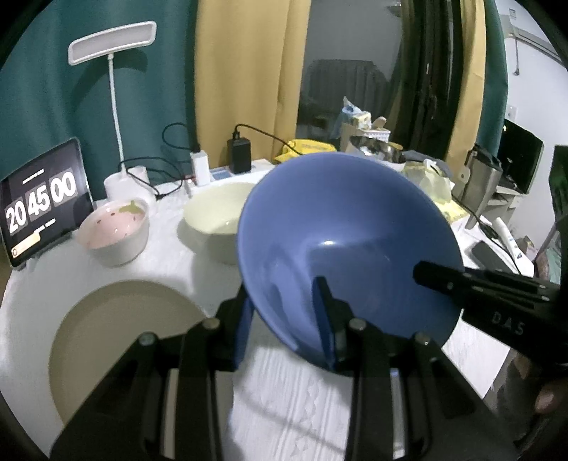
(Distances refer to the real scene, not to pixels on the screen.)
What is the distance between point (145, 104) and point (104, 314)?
36.7 cm

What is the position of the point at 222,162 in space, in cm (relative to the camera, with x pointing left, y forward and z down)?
(13.1, 45.0, -14.5)

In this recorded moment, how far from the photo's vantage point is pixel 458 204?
0.314 m

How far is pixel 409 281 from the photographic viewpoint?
0.525 feet

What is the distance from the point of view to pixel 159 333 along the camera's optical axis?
171 millimetres

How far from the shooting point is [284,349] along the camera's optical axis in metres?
0.186

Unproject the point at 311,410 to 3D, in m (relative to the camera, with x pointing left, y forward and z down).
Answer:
(-0.025, 0.136, 0.154)

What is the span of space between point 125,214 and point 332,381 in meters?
0.361

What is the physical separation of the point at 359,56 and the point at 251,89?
73.7 cm

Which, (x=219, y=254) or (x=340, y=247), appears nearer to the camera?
(x=340, y=247)

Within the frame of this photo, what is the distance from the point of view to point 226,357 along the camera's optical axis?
0.219 feet

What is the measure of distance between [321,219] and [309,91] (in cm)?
69.1

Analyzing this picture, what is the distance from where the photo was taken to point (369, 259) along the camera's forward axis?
18.9cm

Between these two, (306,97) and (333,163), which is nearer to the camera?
(333,163)

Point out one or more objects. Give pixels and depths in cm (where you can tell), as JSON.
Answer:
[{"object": "large blue bowl", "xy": [341, 227], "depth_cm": 19.7}, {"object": "cream bowl", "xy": [217, 213], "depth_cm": 30.2}, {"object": "tablet clock", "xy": [43, 206]}, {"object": "desk lamp", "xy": [114, 43]}, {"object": "beige plate", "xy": [117, 337], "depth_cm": 16.0}, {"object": "pink strawberry bowl", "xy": [114, 234], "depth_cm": 27.4}]

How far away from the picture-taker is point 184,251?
0.282 m

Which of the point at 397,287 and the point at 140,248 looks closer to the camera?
the point at 397,287

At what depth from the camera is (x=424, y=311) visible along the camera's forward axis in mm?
128
